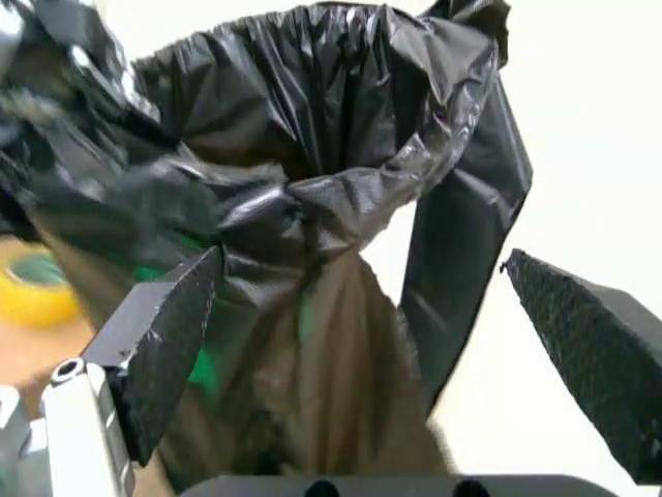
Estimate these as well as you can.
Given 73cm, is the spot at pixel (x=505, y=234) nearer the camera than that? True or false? True.
